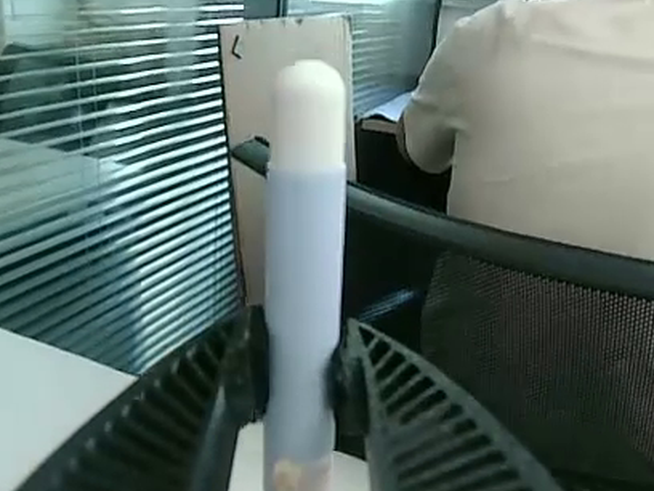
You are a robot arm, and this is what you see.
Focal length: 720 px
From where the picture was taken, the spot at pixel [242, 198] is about 117.5 cm away.
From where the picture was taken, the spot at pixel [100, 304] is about 107.7 cm away.
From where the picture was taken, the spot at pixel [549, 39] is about 75.3 cm away.
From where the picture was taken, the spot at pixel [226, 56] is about 109.0 cm away.
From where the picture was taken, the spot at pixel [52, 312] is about 99.9 cm away.
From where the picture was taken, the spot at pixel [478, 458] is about 9.5 cm away.
